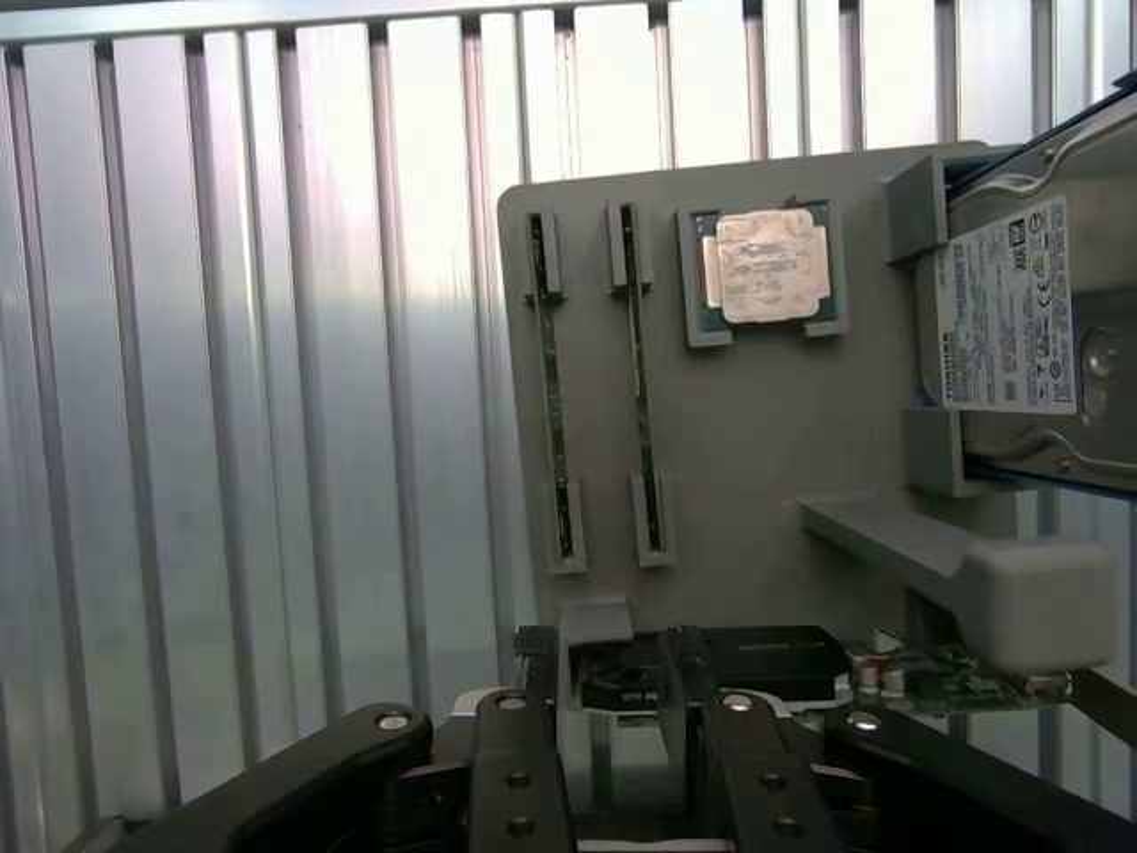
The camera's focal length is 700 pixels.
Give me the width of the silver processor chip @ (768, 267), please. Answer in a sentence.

A gripper closing on the silver processor chip @ (768, 267) needs an opening of about 48mm.

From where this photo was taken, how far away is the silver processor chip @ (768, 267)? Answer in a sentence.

From the lens, the silver processor chip @ (768, 267) is about 276mm away.

